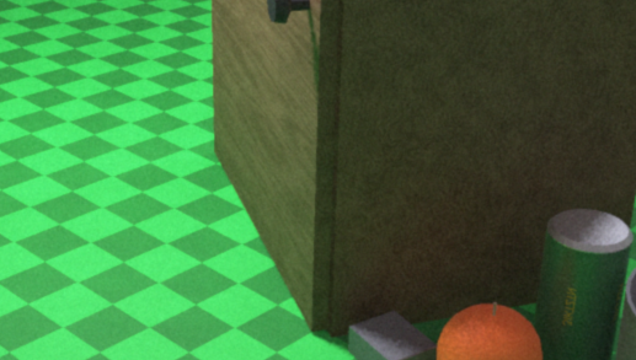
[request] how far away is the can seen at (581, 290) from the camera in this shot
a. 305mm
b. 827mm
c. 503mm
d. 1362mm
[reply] b. 827mm
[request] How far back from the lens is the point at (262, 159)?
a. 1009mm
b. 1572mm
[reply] a. 1009mm
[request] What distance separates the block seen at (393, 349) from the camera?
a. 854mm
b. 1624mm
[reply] a. 854mm
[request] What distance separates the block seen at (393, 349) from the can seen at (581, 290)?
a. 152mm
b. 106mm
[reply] a. 152mm
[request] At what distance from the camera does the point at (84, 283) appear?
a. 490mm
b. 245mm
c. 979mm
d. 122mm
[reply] c. 979mm
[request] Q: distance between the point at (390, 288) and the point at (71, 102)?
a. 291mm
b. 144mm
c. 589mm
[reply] c. 589mm
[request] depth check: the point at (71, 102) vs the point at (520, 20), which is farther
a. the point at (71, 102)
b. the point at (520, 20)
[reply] a. the point at (71, 102)
